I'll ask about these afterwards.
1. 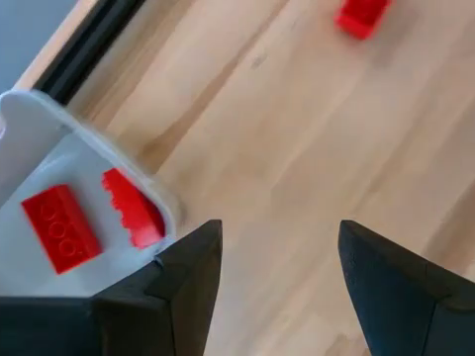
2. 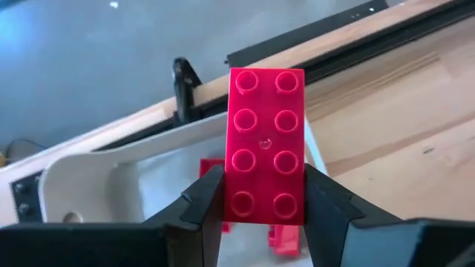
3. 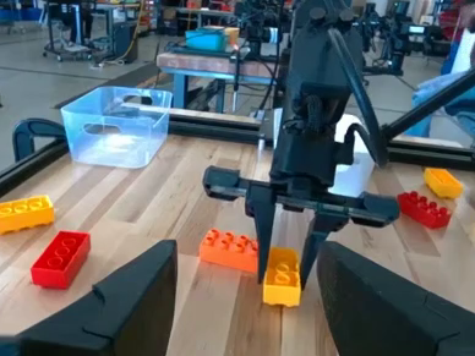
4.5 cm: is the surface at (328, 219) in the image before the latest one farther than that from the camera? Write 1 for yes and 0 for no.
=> 1
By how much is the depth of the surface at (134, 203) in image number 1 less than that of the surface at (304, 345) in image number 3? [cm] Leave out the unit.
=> 7.7
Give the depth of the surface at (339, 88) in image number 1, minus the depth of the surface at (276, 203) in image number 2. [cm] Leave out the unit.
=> 18.1
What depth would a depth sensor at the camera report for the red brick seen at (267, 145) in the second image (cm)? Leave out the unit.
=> 9.5
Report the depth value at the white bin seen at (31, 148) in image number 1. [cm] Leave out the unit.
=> 25.7
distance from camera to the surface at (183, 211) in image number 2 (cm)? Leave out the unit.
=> 6.4
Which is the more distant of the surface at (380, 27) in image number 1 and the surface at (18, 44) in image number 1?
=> surface at (18, 44) in image number 1
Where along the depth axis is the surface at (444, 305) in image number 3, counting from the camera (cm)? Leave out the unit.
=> 7.2
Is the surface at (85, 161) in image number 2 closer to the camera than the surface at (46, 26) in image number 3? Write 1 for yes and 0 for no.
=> 1
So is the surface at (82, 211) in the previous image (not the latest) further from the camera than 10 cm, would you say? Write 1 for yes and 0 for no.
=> 1
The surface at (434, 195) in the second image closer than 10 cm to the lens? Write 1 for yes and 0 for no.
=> 0
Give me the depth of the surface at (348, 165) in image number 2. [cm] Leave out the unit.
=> 23.7
